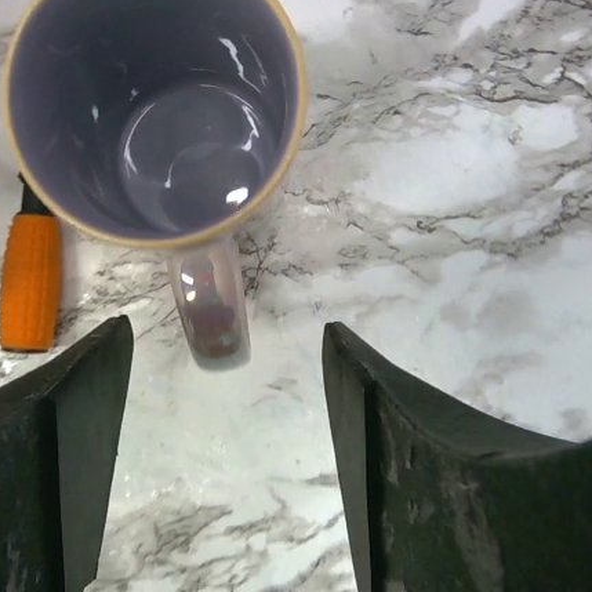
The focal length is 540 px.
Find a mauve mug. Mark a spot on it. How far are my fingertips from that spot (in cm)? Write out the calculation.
Where the fingertips would meet: pixel (224, 336), depth ≈ 14.9 cm
Mauve mug: pixel (153, 84), depth ≈ 23.4 cm
Forward = object depth - fingertip depth = 23.4 - 14.9 = 8.5 cm
Right of the fingertips ≈ -3.4 cm
Down from the fingertips ≈ -9.8 cm
Distance = √(forward² + right² + down²) = √(8.5² + (-3.4)² + (-9.8)²) = 13.4 cm
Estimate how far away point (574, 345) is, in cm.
25.8
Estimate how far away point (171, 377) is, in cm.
26.5
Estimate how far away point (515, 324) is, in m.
0.259
